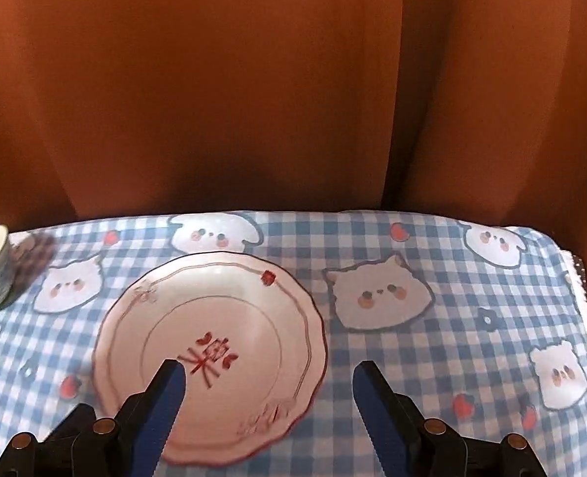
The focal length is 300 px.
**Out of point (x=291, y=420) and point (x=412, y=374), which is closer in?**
Point (x=291, y=420).

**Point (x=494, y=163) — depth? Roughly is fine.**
30cm.

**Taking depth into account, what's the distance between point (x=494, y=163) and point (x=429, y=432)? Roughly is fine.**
35cm.

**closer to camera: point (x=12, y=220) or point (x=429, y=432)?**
Point (x=429, y=432).

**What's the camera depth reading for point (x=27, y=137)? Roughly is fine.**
25cm.

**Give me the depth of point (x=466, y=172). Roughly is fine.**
31cm.

